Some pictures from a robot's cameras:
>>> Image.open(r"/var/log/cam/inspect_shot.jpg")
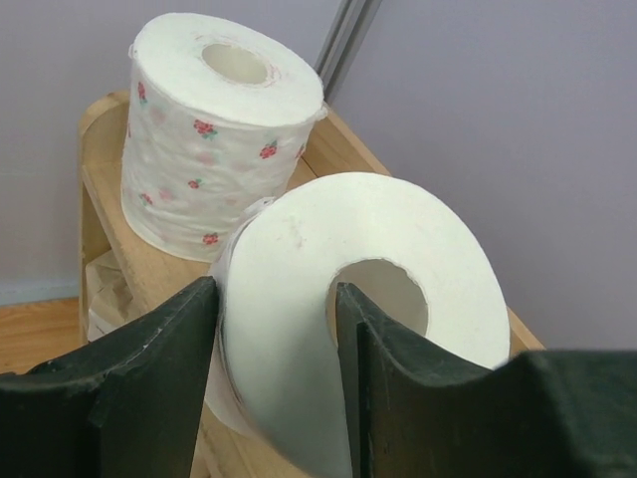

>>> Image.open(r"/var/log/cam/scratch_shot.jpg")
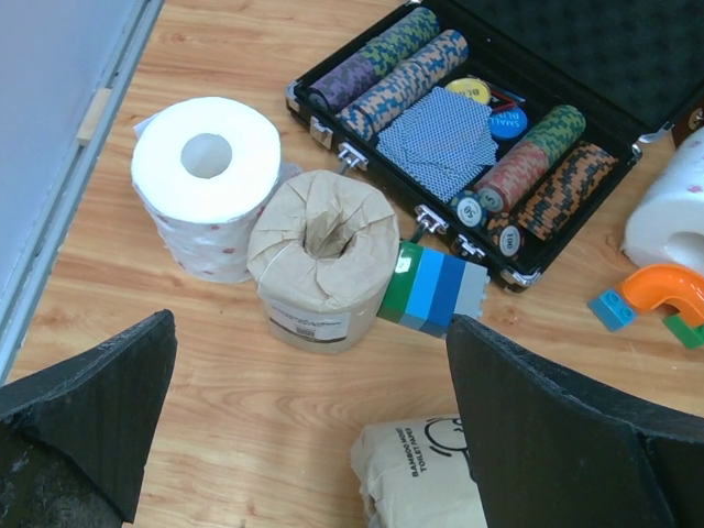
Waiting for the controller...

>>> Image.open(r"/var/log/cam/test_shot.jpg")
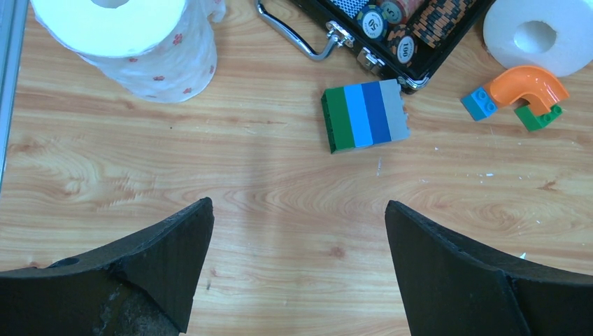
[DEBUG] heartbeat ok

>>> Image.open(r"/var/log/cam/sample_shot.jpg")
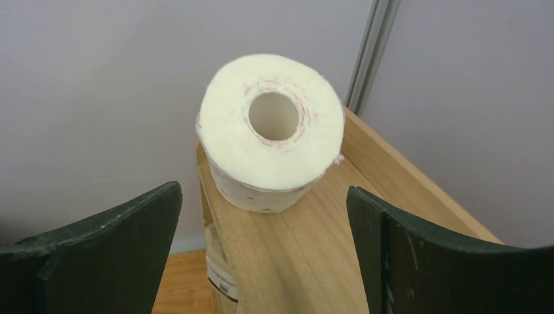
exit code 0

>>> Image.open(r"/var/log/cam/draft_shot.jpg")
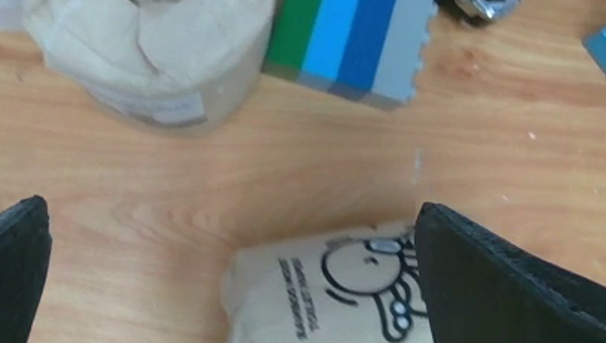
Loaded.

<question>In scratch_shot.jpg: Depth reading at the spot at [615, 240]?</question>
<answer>48.0 cm</answer>
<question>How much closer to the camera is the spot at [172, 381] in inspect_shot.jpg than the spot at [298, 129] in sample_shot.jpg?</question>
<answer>10.8 cm</answer>
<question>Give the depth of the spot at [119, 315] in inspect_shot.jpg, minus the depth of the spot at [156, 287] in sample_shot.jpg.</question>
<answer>21.6 cm</answer>
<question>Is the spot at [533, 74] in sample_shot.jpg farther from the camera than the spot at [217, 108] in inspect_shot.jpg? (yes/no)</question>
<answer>Yes</answer>
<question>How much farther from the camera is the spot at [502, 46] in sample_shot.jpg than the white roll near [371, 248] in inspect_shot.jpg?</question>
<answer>15.8 cm</answer>
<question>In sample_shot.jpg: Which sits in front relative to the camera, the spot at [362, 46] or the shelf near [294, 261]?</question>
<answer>The shelf near [294, 261]</answer>
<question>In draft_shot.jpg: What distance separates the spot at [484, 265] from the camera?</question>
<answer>11.4 cm</answer>
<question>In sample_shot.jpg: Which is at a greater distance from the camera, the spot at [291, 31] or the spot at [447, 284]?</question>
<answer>The spot at [291, 31]</answer>
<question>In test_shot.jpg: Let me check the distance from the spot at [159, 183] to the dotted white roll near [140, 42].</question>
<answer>15.0 cm</answer>
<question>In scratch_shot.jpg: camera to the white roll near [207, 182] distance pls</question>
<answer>32.7 cm</answer>
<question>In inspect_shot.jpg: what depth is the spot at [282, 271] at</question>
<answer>14.0 cm</answer>
